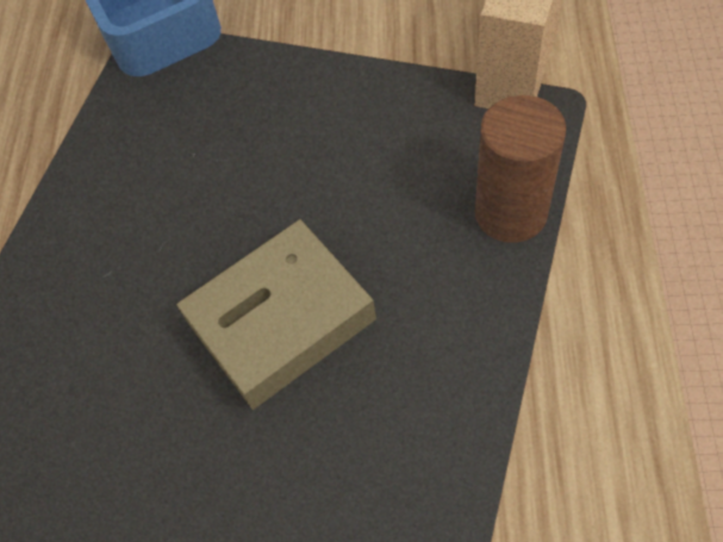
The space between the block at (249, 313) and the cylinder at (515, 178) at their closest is 8.9 cm.
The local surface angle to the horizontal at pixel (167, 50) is 90°.
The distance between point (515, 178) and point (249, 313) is 16.8 cm.
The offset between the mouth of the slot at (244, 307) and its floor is 1.5 cm.
